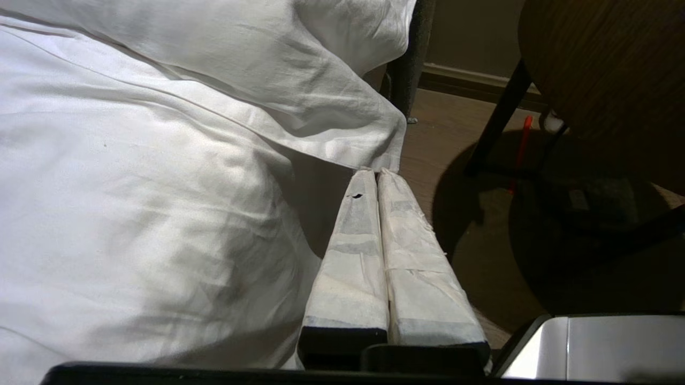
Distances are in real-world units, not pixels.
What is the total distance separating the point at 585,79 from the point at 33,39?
40.7cm

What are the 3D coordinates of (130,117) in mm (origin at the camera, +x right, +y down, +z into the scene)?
(-119, -44, 192)

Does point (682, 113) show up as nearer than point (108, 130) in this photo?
No

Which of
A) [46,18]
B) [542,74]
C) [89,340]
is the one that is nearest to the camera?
[89,340]

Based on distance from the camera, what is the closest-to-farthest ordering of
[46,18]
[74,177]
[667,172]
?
[74,177] → [46,18] → [667,172]

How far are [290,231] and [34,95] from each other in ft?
0.572

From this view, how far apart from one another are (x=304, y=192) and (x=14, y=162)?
169 mm

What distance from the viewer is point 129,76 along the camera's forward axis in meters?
0.199

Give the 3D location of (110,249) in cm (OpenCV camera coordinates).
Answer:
(-11.0, 2.6, 16.2)

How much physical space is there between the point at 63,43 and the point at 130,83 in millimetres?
51

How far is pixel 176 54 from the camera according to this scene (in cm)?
19.5

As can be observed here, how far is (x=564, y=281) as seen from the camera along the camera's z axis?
2.282 feet

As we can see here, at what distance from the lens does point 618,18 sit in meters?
0.253

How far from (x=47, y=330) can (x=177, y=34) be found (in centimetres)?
15.5

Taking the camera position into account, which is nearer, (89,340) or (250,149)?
(89,340)

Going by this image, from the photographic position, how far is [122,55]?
0.203m

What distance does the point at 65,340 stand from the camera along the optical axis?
14.3 cm

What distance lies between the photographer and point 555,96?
0.338 metres

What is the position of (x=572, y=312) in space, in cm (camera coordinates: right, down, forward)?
(44.9, 22.8, 67.1)

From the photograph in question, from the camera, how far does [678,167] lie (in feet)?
0.913

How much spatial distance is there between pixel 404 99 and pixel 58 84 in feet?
1.809

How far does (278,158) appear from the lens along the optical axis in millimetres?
219

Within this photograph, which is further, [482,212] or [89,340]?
[482,212]
